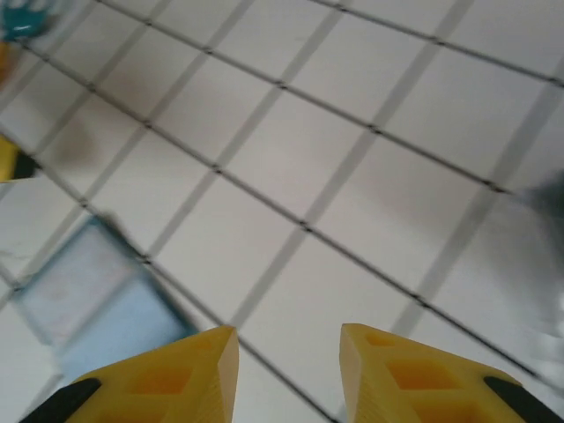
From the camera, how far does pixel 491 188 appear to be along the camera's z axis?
252 millimetres

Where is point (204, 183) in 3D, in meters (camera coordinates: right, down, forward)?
(-0.069, -0.028, 0.312)

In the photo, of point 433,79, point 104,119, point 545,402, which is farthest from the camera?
point 104,119

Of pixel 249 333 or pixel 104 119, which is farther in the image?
pixel 104 119

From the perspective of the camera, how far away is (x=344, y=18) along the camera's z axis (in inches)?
13.08

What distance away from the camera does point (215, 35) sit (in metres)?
0.37

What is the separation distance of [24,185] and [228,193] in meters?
0.24

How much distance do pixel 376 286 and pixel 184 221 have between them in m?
0.17

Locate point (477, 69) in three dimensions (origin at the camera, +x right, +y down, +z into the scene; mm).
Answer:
(161, -120, 283)

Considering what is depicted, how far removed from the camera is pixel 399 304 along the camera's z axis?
0.24 m

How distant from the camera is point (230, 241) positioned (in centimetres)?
28.8

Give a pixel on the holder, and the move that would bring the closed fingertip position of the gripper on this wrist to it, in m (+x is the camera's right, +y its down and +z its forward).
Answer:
[87, 303], offset (-0.165, 0.040, 0.196)

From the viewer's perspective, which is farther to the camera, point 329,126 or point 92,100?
point 92,100

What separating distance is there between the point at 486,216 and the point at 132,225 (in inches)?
11.47

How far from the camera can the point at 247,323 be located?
0.26 meters

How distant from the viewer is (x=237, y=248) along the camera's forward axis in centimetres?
28.5

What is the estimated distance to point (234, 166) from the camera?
0.31 meters

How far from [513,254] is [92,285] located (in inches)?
12.80
